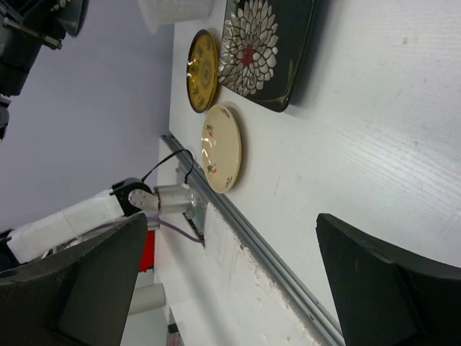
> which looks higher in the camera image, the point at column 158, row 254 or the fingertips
The fingertips.
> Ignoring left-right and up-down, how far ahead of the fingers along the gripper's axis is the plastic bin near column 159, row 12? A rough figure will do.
40 centimetres.
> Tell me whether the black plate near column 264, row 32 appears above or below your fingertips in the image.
Above.
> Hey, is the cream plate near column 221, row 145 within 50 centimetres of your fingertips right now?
Yes.
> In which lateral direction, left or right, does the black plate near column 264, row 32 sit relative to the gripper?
Right.
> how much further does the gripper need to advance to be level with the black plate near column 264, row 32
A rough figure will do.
28 centimetres.
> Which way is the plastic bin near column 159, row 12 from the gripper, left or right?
Left.
